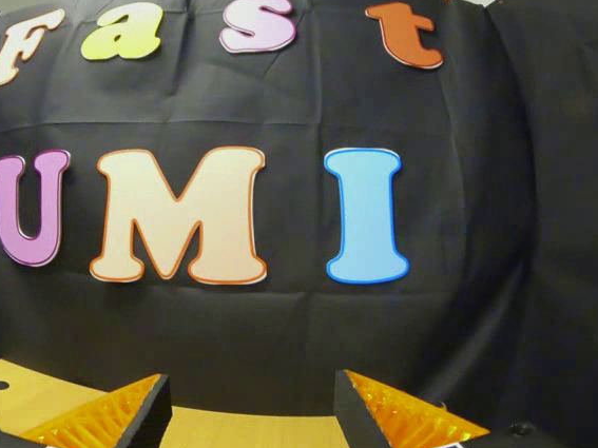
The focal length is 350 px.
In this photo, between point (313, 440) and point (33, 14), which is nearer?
point (313, 440)

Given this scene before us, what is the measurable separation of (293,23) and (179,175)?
0.545m

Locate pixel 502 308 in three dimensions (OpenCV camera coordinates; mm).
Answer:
(514, 233, 709)

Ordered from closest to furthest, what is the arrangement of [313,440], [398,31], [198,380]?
[313,440]
[198,380]
[398,31]

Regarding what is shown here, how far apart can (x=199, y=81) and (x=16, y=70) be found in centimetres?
60.4

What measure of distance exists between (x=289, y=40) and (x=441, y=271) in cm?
71.5

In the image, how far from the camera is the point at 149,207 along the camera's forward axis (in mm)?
656

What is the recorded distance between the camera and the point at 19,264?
0.605 metres

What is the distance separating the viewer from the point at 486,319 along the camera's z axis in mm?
709

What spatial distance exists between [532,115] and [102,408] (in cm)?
107.4

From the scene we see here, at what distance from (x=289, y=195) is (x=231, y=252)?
175 millimetres

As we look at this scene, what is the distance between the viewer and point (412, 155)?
0.708m

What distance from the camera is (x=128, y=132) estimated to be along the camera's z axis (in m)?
0.662

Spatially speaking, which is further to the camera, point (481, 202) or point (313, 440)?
point (481, 202)

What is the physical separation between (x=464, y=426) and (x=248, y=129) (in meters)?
0.704

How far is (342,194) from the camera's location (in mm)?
680

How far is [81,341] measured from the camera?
625 mm

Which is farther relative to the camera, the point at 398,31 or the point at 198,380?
the point at 398,31

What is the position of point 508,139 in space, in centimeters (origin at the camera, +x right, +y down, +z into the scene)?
(56.0, -24.6, 74.1)

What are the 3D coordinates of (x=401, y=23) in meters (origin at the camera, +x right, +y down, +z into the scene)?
(0.316, -0.646, 0.781)

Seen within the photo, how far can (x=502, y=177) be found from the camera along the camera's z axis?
2.371 ft

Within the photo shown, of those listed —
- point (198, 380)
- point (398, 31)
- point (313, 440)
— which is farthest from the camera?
point (398, 31)

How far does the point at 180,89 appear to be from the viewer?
2.322ft
